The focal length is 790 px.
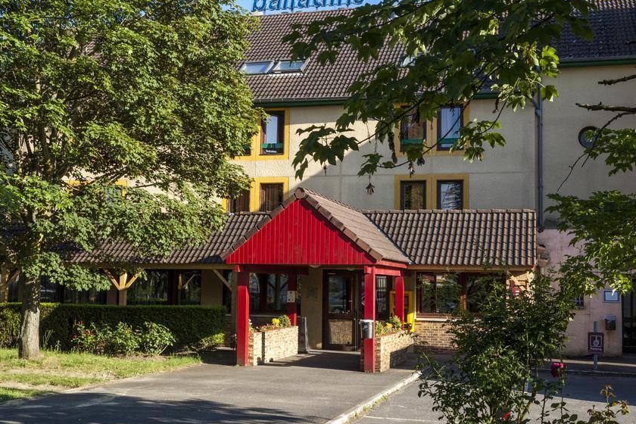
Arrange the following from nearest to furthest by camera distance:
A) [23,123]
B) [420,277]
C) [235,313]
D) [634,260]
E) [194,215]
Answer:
1. [634,260]
2. [420,277]
3. [23,123]
4. [194,215]
5. [235,313]

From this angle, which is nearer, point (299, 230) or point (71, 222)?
point (71, 222)

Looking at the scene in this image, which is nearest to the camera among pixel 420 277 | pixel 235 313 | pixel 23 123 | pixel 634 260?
pixel 634 260

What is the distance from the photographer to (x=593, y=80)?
26753 millimetres

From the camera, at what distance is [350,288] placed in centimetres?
2549

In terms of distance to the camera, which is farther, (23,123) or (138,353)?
(138,353)

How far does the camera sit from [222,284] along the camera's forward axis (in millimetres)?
27009

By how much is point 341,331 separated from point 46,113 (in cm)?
1193

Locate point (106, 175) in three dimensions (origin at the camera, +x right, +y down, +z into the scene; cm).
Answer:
(-529, -92, 1971)

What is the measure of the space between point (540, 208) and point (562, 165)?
5.29ft

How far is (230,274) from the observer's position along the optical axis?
87.2 ft

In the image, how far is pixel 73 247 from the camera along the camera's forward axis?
23.8 meters

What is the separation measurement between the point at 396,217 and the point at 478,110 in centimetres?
500

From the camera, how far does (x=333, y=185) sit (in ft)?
95.4

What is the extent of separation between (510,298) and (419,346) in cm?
1519

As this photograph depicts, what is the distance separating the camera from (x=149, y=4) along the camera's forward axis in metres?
19.6

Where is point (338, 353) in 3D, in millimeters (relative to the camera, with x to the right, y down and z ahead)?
(600, 4260, 23913)

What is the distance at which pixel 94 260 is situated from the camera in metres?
23.7

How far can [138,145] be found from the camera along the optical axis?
17.9 m

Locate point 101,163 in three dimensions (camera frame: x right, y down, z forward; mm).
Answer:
(-5398, -1200, 19691)

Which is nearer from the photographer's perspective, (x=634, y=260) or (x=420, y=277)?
(x=634, y=260)

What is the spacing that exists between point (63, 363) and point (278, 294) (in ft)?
29.0

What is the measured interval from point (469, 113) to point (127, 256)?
12.7 meters
